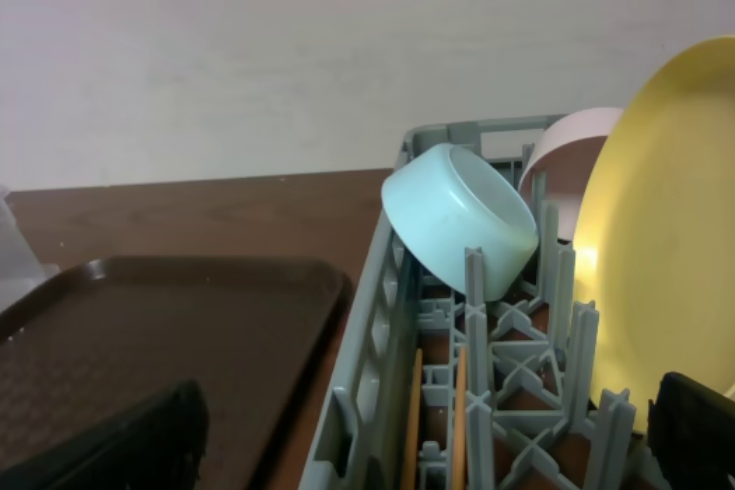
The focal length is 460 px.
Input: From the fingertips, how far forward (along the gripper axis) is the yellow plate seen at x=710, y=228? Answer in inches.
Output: 5.1 inches
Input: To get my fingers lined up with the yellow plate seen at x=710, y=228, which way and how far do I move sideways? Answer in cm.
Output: 13.7 centimetres to the right
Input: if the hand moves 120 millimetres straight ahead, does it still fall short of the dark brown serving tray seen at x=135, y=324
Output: Yes
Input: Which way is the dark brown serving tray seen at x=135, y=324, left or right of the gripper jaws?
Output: Left
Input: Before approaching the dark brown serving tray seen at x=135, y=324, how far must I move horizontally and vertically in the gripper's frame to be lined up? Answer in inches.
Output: 9.6 inches to the left and 5.7 inches down
